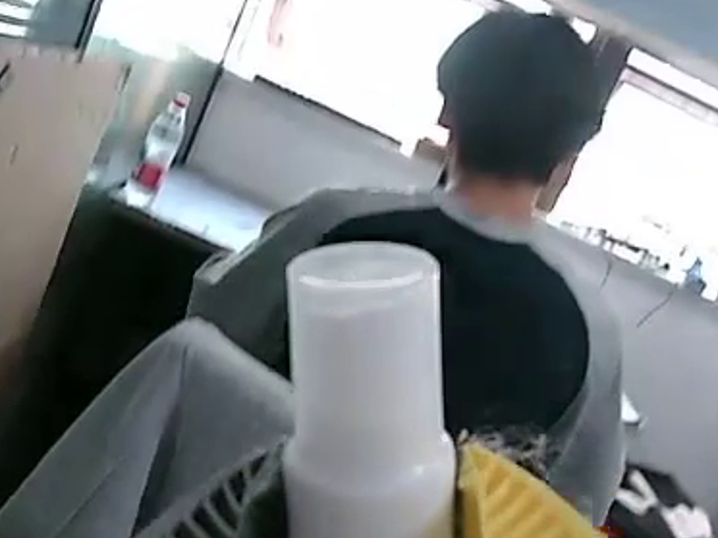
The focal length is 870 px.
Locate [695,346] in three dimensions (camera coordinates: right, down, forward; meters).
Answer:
(0.936, 0.215, 2.387)

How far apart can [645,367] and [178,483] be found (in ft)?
6.638

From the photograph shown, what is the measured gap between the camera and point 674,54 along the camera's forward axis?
2152 millimetres

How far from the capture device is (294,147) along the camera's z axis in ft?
7.874

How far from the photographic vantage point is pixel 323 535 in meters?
0.115

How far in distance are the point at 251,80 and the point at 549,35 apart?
1.591 m

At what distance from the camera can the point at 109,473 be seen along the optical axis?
0.611m

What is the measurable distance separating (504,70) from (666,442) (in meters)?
1.823

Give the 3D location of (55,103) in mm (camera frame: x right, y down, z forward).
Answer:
(-415, -227, 1216)

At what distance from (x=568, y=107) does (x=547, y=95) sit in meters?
0.027

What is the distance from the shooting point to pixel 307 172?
240.8 centimetres

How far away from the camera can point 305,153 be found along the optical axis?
2.401m

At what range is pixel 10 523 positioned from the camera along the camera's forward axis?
0.645 metres

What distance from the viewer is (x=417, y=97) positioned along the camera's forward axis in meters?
2.365

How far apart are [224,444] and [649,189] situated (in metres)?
2.018

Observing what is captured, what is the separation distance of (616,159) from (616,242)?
0.228 meters

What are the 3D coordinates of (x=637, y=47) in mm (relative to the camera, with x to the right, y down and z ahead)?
(709, -564, 2202)

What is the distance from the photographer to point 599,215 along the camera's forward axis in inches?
94.32
